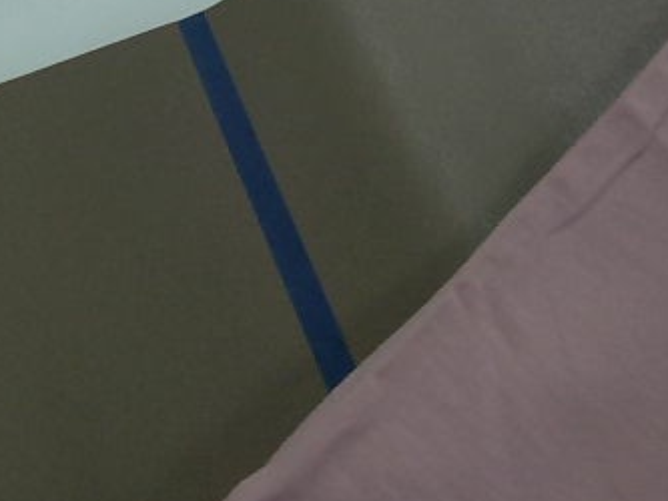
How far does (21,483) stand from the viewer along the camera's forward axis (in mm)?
262

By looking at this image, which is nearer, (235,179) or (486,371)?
(486,371)

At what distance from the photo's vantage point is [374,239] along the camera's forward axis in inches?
11.34

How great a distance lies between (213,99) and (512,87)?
0.098 metres

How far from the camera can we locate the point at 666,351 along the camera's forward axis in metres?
0.272

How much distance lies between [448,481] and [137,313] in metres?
0.101

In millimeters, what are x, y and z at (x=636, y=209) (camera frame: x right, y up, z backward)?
(90, 13, -290)

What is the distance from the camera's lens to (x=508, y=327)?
0.276m

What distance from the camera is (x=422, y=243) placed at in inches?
11.32

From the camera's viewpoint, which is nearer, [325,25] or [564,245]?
[564,245]

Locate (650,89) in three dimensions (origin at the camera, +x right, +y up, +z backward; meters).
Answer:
(0.100, 0.052, -0.306)

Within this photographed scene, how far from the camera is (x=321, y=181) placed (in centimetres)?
29.7

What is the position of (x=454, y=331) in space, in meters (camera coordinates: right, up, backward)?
(0.034, -0.023, -0.276)

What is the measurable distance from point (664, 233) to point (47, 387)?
0.615ft

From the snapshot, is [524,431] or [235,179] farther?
[235,179]

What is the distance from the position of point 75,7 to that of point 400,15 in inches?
8.30

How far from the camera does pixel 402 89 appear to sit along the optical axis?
1.013ft

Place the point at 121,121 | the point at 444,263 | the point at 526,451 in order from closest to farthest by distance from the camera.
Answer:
the point at 526,451 < the point at 444,263 < the point at 121,121

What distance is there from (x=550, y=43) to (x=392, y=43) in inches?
2.03

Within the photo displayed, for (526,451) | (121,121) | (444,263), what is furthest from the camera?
(121,121)

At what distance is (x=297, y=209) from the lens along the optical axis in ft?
0.961

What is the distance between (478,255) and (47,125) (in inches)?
5.85

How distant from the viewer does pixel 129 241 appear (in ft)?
0.952
